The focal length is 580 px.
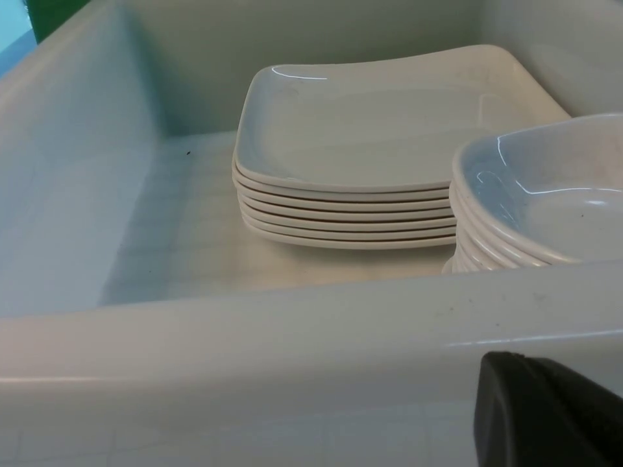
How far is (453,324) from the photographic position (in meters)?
0.138

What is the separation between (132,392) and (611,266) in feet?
0.384

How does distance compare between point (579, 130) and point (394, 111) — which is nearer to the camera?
point (579, 130)

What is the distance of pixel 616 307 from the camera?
13.6cm

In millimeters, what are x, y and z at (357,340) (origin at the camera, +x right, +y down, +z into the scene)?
(11, 24, 133)

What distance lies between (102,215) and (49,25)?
240 millimetres

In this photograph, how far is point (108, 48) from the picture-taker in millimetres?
484

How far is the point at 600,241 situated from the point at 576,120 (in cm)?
7.0

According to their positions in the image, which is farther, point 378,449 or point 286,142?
point 286,142

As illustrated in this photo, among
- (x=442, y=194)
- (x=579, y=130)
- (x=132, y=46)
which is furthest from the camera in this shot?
(x=132, y=46)

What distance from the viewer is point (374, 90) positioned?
50.9 centimetres

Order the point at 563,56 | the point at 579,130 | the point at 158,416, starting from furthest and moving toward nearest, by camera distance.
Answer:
the point at 563,56, the point at 579,130, the point at 158,416

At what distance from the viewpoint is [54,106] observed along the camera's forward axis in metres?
0.370

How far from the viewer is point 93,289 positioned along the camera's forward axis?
1.242 feet

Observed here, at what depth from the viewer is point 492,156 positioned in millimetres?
278

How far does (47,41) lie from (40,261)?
18.9cm

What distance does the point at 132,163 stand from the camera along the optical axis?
50.1 centimetres

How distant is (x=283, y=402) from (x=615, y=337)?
0.245 feet

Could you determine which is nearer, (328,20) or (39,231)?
(39,231)

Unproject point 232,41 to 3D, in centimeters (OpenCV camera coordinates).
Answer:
(-7.6, -18.3, 56.2)

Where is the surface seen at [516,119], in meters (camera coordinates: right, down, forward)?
(0.150, -0.083, 0.433)

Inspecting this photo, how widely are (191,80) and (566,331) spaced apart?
1.663ft

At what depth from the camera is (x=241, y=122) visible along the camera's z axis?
1.471 feet
